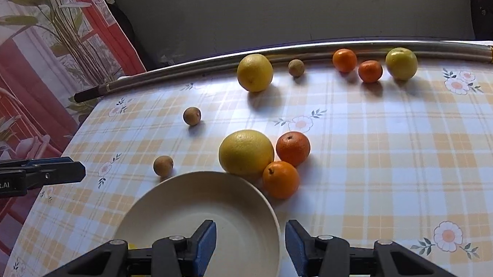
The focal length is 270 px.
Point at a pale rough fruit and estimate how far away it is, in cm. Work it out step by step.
Position in the image: (245, 153)
Endpoints: (220, 145), (273, 160)
Span in pixels = √((273 − 220)² + (160 − 145)²) = 55 px
Actual span ≈ 5.8 cm
Distance from the camera = focal length × actual span / span in pixels = 270 × 5.8 / 55 = 28.5 cm
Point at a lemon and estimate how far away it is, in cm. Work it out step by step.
Position in the image: (255, 69)
Endpoints: (237, 73), (273, 73)
Span in pixels = 273 − 237 = 36 px
Actual span ≈ 5.2 cm
Distance from the camera = focal length × actual span / span in pixels = 270 × 5.2 / 36 = 39.0 cm
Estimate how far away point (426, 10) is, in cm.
101.3
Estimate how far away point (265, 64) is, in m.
0.377
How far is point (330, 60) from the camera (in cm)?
40.6
